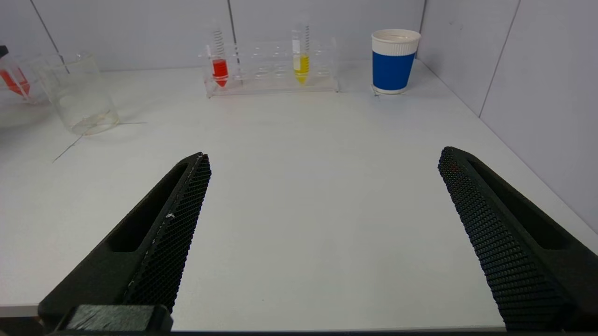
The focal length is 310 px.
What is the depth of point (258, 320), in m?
0.219
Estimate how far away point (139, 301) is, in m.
0.070
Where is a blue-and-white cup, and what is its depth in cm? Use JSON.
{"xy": [395, 42], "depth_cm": 46.3}
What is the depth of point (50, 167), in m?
0.389
